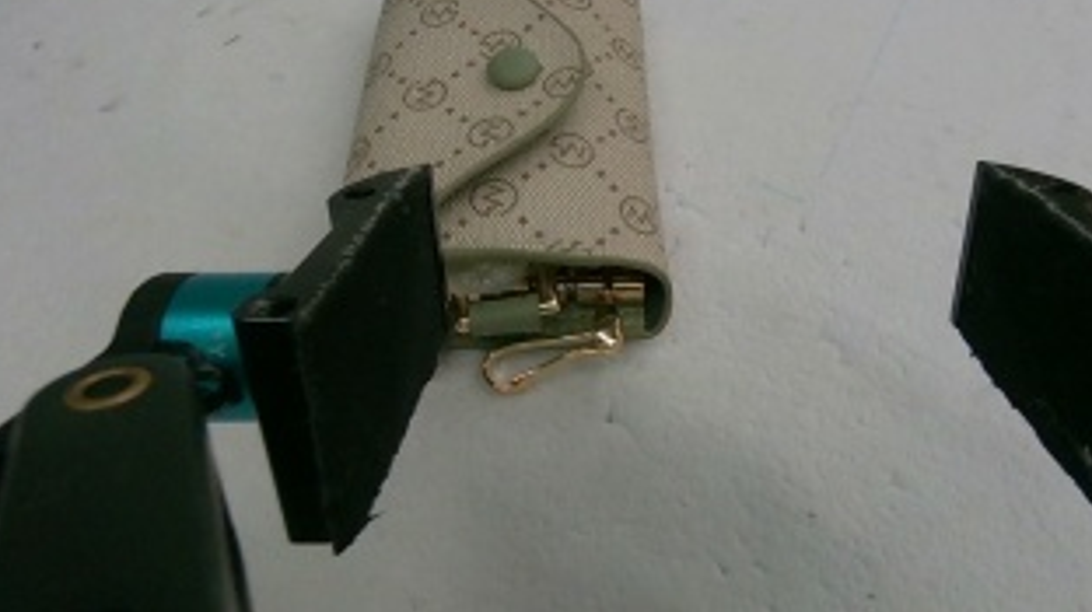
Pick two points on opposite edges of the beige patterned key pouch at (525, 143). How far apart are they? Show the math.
Real span ≈ 5.9 cm
Opposite edges: (353, 162), (649, 130)
Span in pixels = sqrt((649 - 353)^2 + (162 - 130)^2) = 298 px
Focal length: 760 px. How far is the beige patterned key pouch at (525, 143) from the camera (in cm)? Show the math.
Distance = focal length * real span / span in pixels = 760 * 5.9 / 298 = 15.0 cm
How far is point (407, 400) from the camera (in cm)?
9.5
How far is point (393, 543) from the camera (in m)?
0.124
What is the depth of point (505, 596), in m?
0.121
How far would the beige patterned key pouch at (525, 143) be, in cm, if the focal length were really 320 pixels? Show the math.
Distance = focal length * real span / span in pixels = 320 * 5.9 / 298 = 6.3 cm
